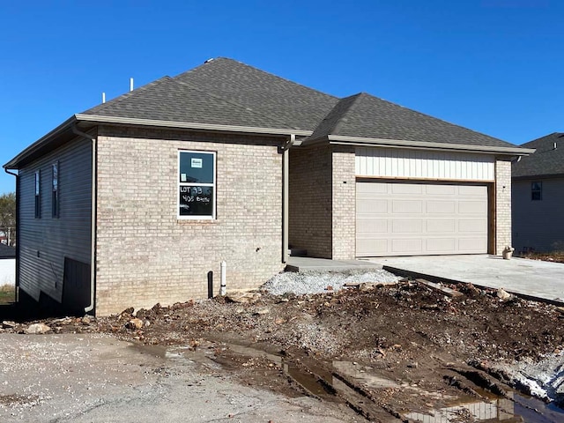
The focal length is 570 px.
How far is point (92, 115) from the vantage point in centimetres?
1105

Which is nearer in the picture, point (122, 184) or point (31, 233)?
point (122, 184)

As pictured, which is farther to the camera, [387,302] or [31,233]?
[31,233]

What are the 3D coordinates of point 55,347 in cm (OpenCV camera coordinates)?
(-334, 201, 848)

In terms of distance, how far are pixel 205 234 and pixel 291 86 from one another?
9497 millimetres

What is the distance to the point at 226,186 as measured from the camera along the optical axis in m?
12.6

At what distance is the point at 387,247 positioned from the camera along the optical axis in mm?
15680

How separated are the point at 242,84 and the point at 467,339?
12734 mm

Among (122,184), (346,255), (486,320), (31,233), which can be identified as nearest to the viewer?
(486,320)

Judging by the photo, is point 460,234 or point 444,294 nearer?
point 444,294

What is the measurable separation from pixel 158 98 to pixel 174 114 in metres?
0.91

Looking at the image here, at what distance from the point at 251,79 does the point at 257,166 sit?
767cm

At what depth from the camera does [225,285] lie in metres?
12.4

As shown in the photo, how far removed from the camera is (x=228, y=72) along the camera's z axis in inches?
778

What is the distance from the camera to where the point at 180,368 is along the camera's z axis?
738cm

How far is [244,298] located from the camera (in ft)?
38.7

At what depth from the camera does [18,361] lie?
757 centimetres

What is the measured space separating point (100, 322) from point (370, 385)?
609cm

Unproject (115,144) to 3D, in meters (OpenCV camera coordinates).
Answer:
(-3.37, -1.34, 11.56)

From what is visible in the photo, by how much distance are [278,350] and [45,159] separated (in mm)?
11211

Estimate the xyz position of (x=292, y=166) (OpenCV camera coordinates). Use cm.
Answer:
(29, -126, 1630)

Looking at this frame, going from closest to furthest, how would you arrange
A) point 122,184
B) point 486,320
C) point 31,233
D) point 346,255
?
1. point 486,320
2. point 122,184
3. point 346,255
4. point 31,233

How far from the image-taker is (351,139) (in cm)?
1473
